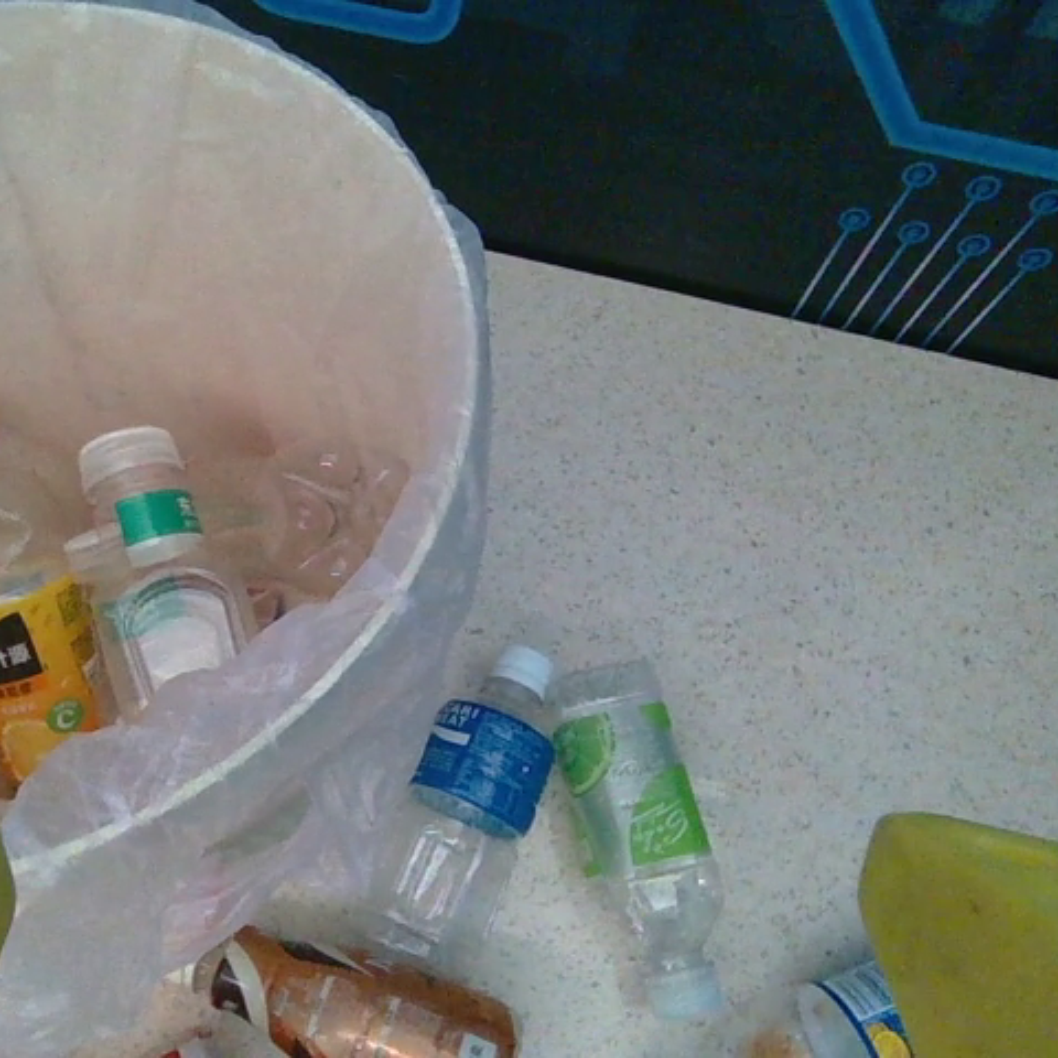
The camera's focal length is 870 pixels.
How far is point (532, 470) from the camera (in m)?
0.544
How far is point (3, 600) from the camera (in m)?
0.358
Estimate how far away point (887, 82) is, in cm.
45.2
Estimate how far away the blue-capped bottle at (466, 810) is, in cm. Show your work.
Real span ≈ 15.6 cm
Endpoints: (407, 958), (531, 651)
Span in the image = sqrt((531 - 407)^2 + (958 - 651)^2) = 331 px
Depth = focal length * real span / span in the image = 870 * 15.6 / 331 = 41.0 cm
